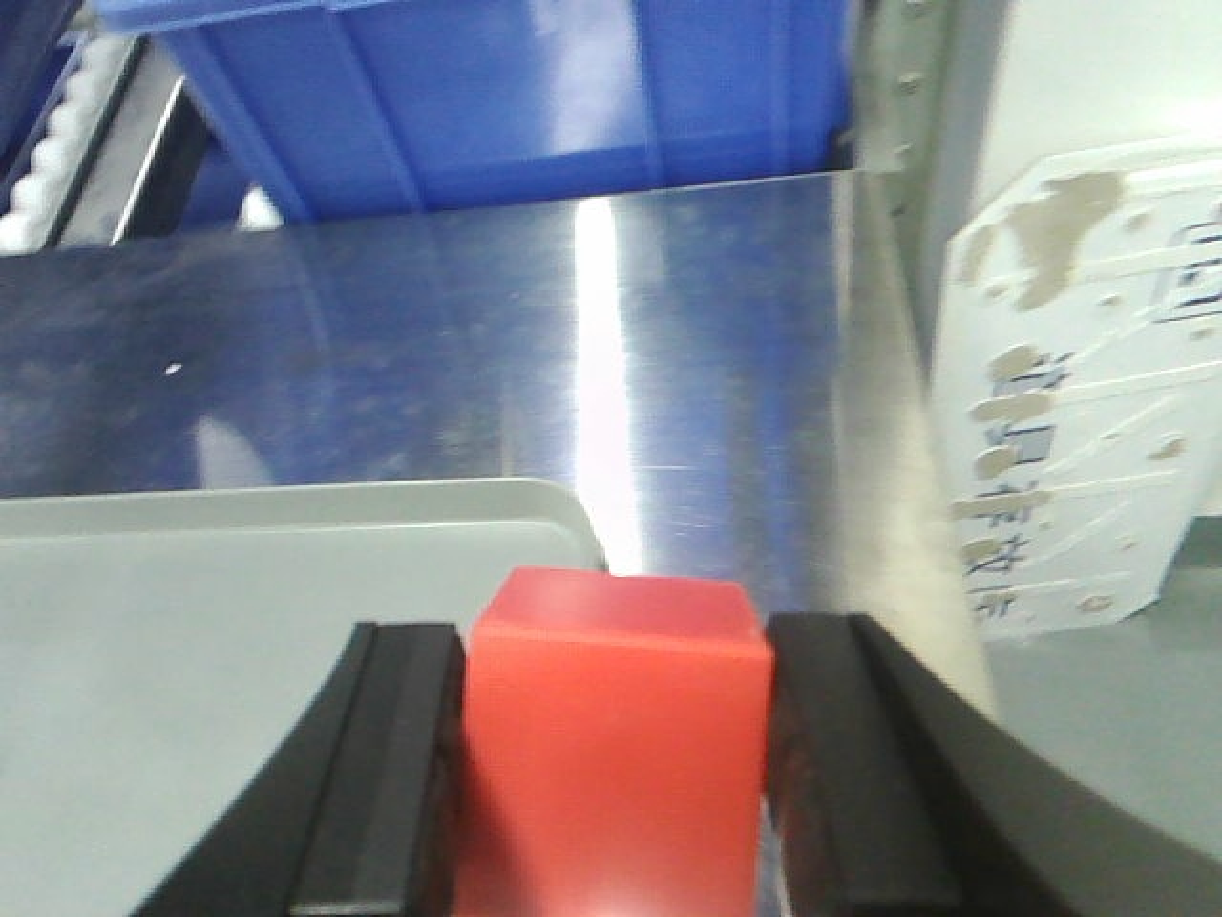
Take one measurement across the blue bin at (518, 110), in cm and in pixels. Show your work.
Physical size ≈ 32.1 cm
Edges: (205, 110), (844, 110)
Size in the image = 844 - 205 = 639 px
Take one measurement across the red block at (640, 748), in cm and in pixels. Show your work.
Physical size ≈ 3.2 cm
Edges: (466, 741), (762, 754)
Size in the image = √((762 - 466)² + (754 - 741)²) = 296 px
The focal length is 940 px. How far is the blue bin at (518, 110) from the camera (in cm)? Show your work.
Distance from the camera = focal length × physical size / size in the image = 940 × 32.1 / 639 = 47.2 cm
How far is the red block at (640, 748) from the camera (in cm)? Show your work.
Distance from the camera = focal length × physical size / size in the image = 940 × 3.2 / 296 = 10.2 cm
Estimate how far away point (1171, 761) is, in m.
1.07
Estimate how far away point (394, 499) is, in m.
0.37
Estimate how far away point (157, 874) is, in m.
0.30
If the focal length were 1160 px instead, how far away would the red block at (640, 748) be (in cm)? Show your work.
Distance from the camera = focal length × physical size / size in the image = 1160 × 3.2 / 296 = 12.5 cm
